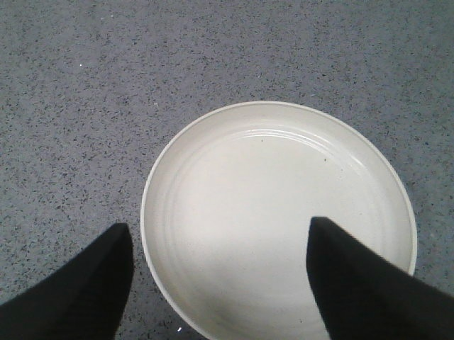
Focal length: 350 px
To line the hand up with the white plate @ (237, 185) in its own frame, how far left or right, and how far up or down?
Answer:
right 1.8 centimetres, then down 5.9 centimetres
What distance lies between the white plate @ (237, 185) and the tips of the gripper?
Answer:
about 17.2 centimetres
